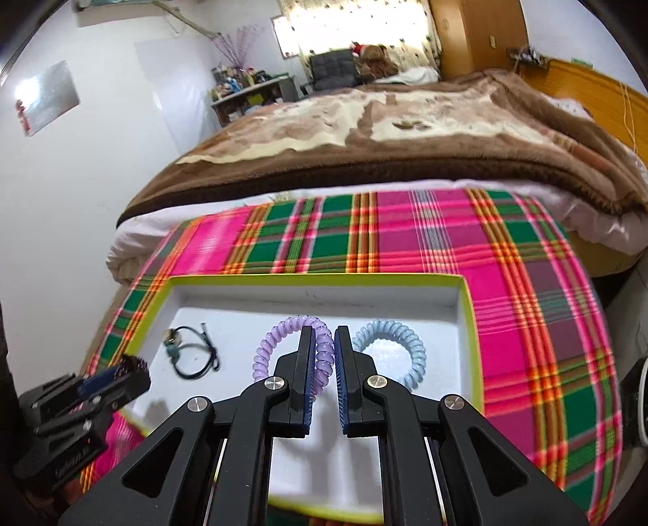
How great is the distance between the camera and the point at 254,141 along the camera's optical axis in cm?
76.7

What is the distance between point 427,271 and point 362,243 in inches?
2.80

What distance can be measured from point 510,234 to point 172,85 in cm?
230.9

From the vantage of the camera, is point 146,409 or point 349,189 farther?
point 349,189

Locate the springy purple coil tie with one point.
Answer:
[295, 348]

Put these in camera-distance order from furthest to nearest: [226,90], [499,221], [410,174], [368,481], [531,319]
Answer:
[226,90]
[410,174]
[499,221]
[531,319]
[368,481]

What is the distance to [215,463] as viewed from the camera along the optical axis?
0.051 metres

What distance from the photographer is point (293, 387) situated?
0.244 ft

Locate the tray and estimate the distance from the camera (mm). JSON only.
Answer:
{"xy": [472, 323], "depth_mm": 129}

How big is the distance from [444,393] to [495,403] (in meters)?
0.038

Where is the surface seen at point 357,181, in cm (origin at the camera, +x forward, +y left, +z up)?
(40.3, -6.1, 15.5)

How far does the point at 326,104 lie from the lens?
107.6 centimetres

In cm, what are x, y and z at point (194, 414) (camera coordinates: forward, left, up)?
(5.6, 3.6, -4.0)

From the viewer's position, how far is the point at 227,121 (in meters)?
1.982

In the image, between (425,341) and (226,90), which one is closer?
(425,341)

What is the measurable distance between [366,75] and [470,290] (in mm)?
2309

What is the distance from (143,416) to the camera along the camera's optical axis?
0.156 metres

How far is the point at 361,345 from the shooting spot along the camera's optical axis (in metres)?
0.163

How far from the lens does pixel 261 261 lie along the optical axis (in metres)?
0.262
